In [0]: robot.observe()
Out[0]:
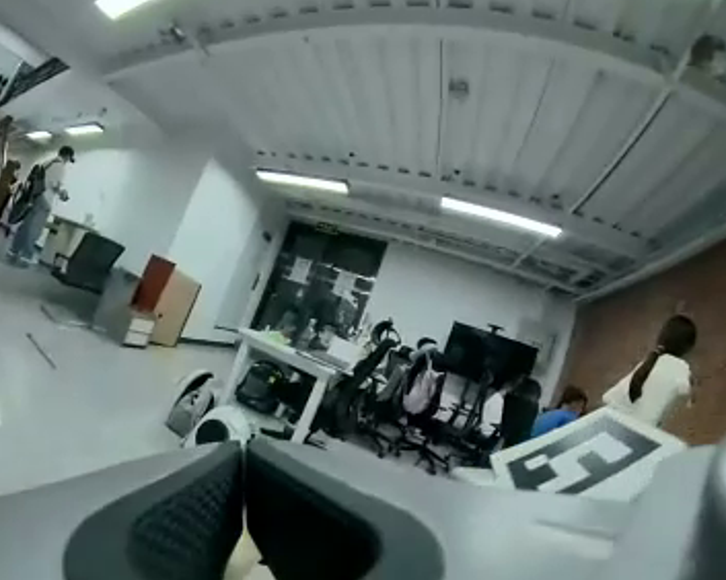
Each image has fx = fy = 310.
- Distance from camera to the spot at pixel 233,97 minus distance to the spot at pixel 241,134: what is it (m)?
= -0.76
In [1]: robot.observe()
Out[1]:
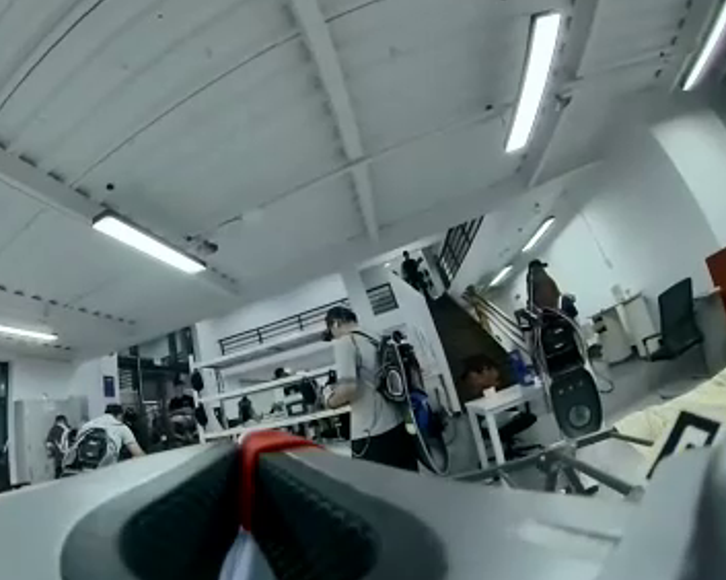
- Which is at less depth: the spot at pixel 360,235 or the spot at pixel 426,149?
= spot at pixel 426,149
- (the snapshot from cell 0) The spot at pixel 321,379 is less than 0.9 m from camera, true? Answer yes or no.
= No.
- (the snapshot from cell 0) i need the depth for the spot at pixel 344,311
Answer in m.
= 3.06
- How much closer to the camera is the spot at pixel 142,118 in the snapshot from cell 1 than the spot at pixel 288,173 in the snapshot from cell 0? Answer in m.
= 2.08
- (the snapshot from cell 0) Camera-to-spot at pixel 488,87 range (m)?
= 2.12
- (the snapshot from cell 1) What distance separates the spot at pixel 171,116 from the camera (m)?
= 1.45
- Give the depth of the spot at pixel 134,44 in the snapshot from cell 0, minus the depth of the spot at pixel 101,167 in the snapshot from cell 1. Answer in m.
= 0.48
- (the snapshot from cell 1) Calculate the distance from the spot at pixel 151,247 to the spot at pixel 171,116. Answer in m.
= 1.01
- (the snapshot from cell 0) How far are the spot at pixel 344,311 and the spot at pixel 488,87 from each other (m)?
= 2.21
